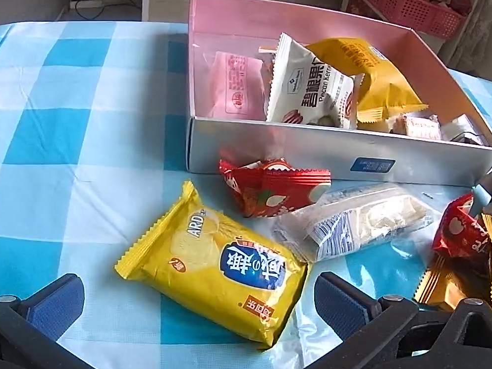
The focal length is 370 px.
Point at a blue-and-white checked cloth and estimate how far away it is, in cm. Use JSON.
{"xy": [35, 150], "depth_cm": 23.5}
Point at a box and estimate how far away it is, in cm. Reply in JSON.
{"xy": [223, 23], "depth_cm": 34.8}
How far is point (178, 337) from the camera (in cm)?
17.2
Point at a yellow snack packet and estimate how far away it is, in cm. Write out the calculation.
Location: (237, 278)
Edge pixels: (151, 226), (286, 319)
Span in pixels = sqrt((286 - 151)**2 + (319 - 226)**2) = 164 px
Physical span ~ 8.3 cm
Distance = focal length * physical span / span in pixels = 370 * 8.3 / 164 = 18.7 cm
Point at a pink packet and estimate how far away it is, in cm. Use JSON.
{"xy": [237, 79], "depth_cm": 26.3}
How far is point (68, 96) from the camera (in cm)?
27.1
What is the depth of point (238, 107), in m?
0.244
